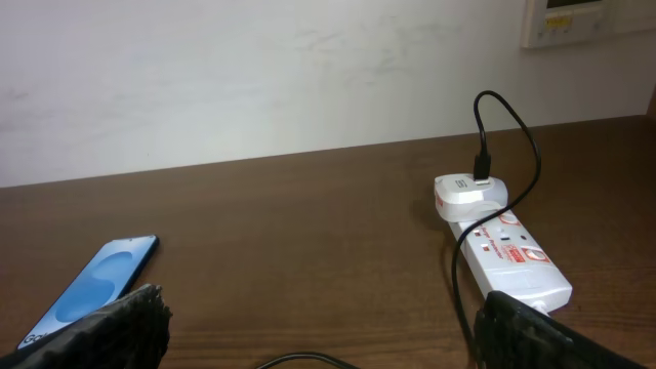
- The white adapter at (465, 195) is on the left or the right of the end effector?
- right
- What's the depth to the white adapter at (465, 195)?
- approximately 34 centimetres
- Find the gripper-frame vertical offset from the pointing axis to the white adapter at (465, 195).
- down 8 centimetres
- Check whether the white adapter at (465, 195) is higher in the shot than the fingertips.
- yes
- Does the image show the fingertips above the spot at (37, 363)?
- yes
